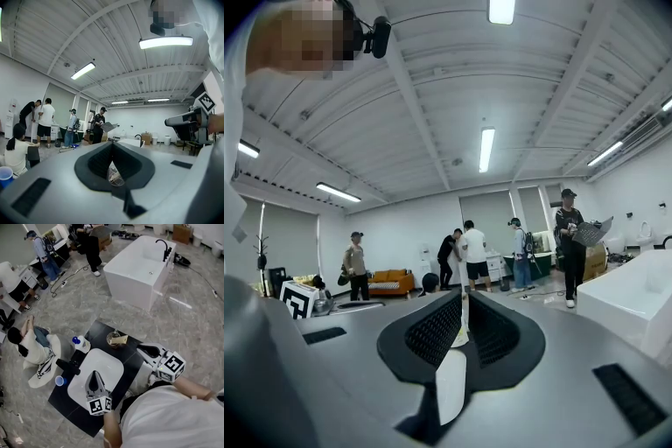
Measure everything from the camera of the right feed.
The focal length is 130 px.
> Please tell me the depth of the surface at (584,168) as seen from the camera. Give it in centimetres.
265.7 centimetres
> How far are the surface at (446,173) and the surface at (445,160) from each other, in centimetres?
52.3 centimetres
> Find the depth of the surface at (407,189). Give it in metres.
3.670 metres
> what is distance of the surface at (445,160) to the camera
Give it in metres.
2.617 metres
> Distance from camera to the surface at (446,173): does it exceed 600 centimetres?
No
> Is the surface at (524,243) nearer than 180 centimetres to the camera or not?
No
